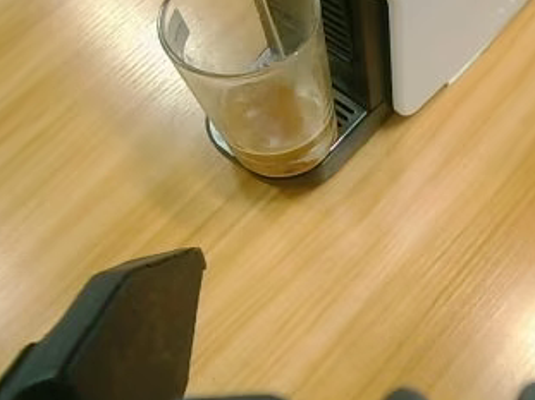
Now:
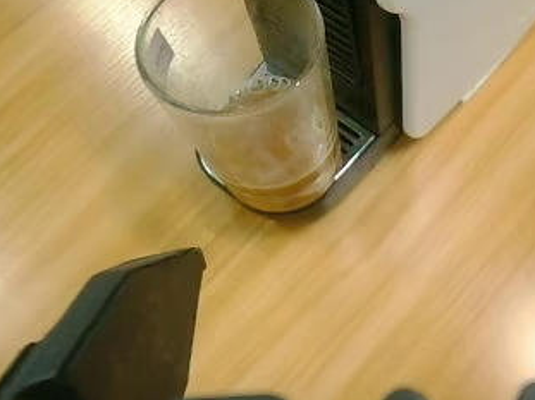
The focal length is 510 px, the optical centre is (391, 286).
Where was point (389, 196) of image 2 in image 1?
[381, 168]
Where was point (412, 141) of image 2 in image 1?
[401, 119]
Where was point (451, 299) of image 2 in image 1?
[437, 258]
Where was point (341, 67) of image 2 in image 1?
[336, 48]
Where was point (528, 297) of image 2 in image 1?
[507, 256]
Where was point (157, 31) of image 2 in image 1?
[175, 11]
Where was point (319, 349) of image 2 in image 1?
[316, 302]
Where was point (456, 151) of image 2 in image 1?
[442, 128]
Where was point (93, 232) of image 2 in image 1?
[113, 201]
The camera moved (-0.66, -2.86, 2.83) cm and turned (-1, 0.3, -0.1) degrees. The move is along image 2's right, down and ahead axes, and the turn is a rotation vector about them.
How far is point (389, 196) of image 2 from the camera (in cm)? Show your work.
Same point in image 1: (381, 168)
Lens distortion: small
With the camera's turn undone = (381, 168) rotated by (1, -0.3, 0.1) degrees = (378, 159)
Disparity in y = 159 − 196 = -37 px
Pixels from centre = 159 − 286 = -127 px
Depth = (focal length × move down − pixels from centre × move ahead) / disparity = (510 × (-2.86) − (-127) × 2.83) / (-37) = (-1458.6 − (-359.41)) / (-37) = -1099.19 / (-37) = 29.7 cm
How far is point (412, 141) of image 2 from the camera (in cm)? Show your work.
Same point in image 1: (401, 119)
Lens distortion: small
With the camera's turn undone = (401, 119) rotated by (1, -0.3, 0.1) degrees = (399, 109)
Disparity in y = 109 − 141 = -32 px
Pixels from centre = 109 − 286 = -177 px
Depth = (focal length × move down − pixels from centre × move ahead) / disparity = (510 × (-2.86) − (-177) × 2.83) / (-32) = (-1458.6 − (-500.91)) / (-32) = -957.69 / (-32) = 29.9 cm
